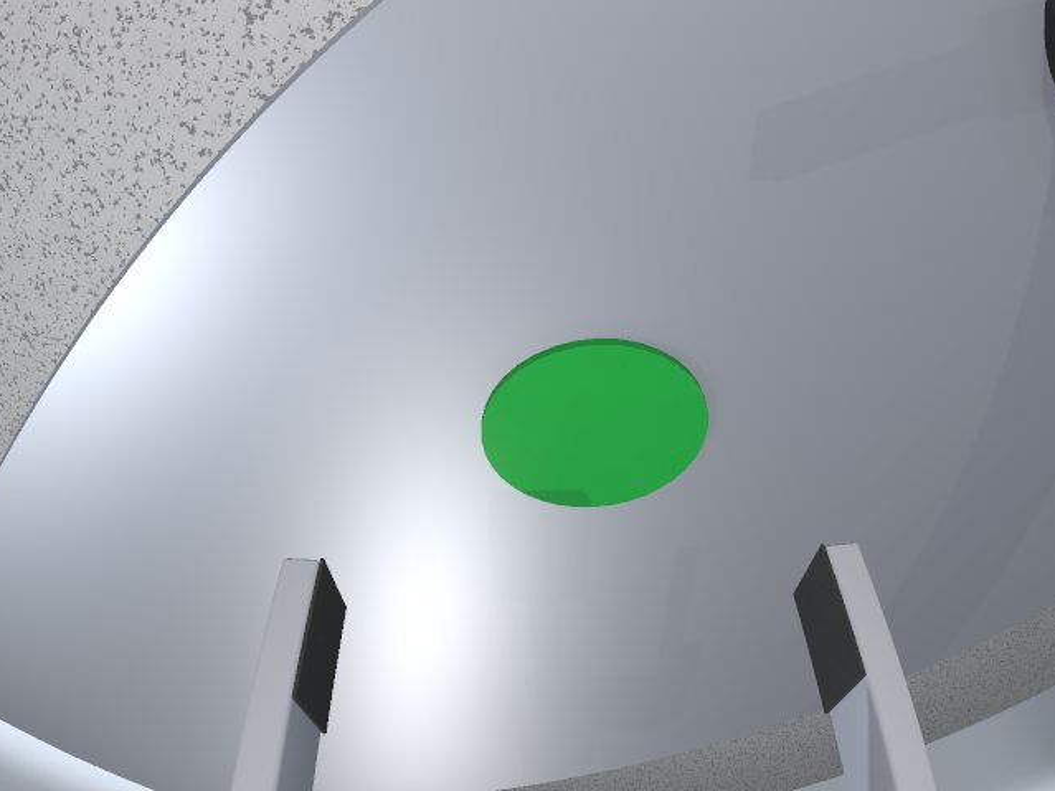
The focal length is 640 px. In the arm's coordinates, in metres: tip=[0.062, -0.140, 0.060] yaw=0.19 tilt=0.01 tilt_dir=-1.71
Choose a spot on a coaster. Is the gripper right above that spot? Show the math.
Coaster: pixel (595, 423)
Going straight down, the gripper lands at: (555, 291)
Gap right in the picture ≈ 0.017 m
Gap up in the picture ≈ -0.061 m
Picture right, in the arm's axes = (cos(yaw), sin(yaw)) = (cos(0.19), sin(0.19)) = (0.982, 0.189)
Picture up, in the arm's axes = (-sin(yaw), cos(yaw)) = (-0.189, 0.982)
Move = gap right · picture right + gap up · picture up = 0.017 · (0.982, 0.189) + (-0.061) · (-0.189, 0.982) = (0.028, -0.057) m
New position = tip + move = (0.062, -0.140) + (0.028, -0.057) = (0.090, -0.197) m
Distance to move = √(0.028² + (-0.057)²) = 0.064 m
Lined up (within 0.02 m)? 0.064 ≥ 0.02, so no
